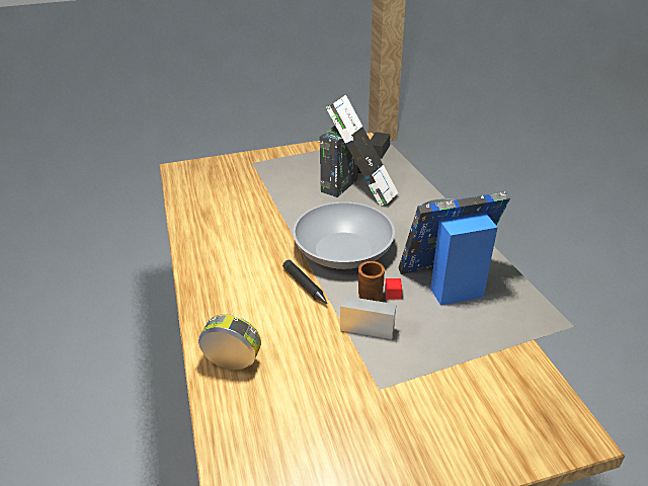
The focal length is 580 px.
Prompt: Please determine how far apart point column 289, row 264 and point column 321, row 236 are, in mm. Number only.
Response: 114

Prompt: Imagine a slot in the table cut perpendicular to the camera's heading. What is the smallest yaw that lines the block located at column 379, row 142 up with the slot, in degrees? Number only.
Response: 69

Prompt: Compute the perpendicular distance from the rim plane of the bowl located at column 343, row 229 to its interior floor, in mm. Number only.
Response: 43

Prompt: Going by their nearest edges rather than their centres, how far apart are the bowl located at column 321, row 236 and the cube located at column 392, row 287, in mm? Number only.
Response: 40

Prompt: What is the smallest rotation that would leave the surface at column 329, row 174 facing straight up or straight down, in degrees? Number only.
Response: 90

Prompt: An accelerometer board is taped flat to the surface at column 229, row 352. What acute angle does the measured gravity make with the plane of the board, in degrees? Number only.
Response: 0

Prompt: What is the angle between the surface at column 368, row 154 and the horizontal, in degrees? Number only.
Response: 56

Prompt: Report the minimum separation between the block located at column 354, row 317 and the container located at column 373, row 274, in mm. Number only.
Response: 39

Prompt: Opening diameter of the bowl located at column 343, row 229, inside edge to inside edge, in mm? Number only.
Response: 173

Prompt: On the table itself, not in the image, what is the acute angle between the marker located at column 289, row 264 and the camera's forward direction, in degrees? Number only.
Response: 34

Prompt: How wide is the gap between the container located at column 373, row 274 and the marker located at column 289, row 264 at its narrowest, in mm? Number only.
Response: 54

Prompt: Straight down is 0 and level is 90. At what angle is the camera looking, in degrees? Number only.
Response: 53

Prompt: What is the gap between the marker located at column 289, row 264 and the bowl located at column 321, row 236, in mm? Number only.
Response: 24

